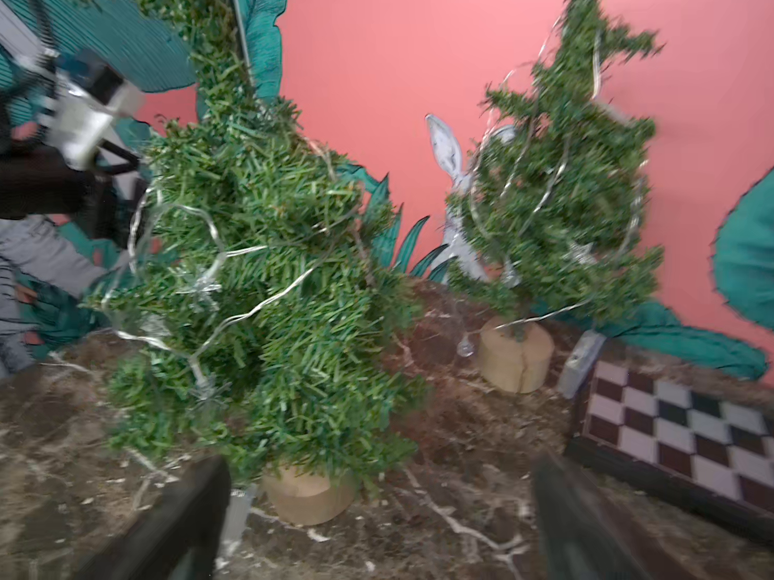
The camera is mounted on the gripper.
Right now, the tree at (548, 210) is 31.8 centimeters from the gripper tips.
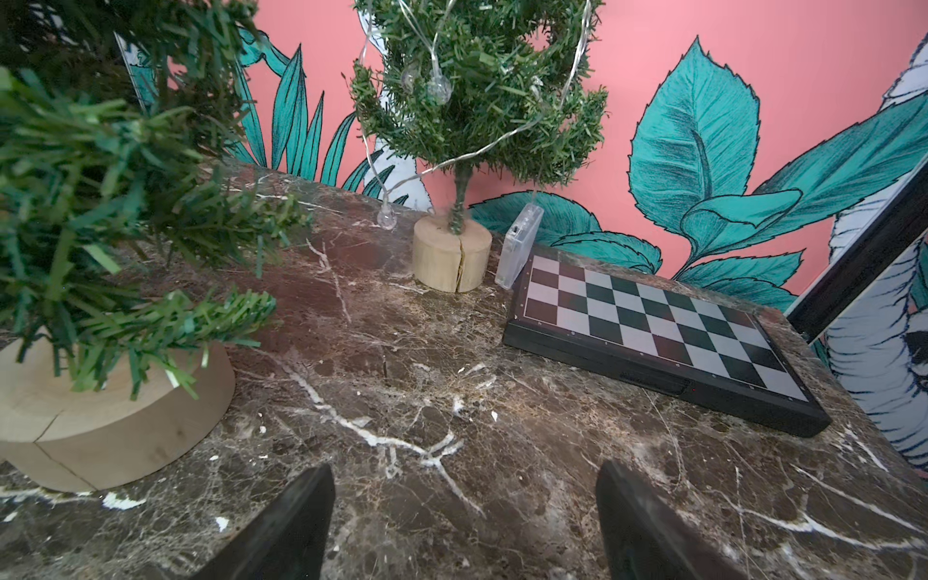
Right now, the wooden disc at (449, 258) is 27.9 centimeters from the gripper tips.
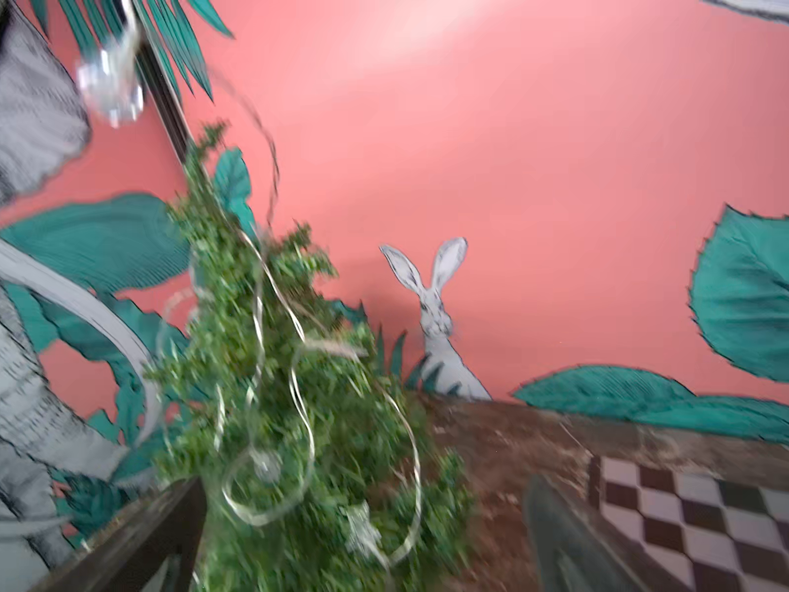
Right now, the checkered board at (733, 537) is 43.2 centimeters from the gripper tips.
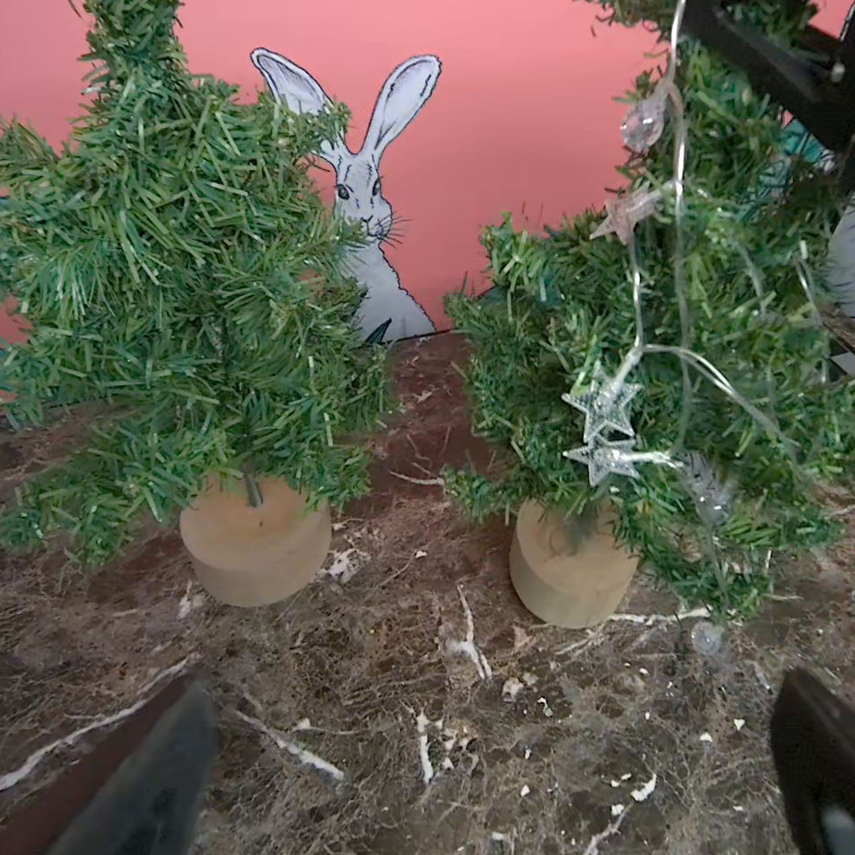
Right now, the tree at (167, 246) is 23.6 centimeters from the gripper tips.
